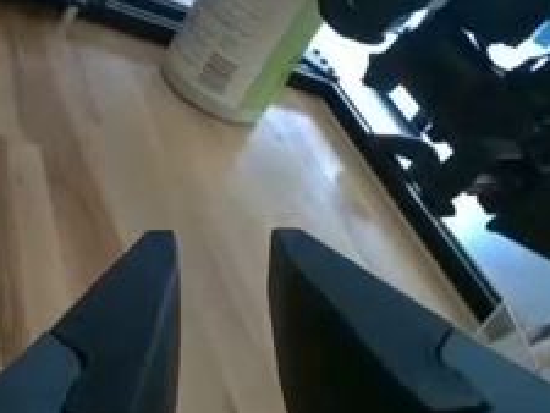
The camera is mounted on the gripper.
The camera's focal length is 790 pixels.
At what distance from the camera does the spot at column 174, row 111 appear, in millimetres? Leave out the unit. 665
Tell me the distance from the viewpoint to the spot at column 33, row 360. Answer in millimetres. Leave out the unit. 67
Where along the depth axis is the spot at column 507, row 377, counting from the camera, in millimetres? Leave out the unit. 70
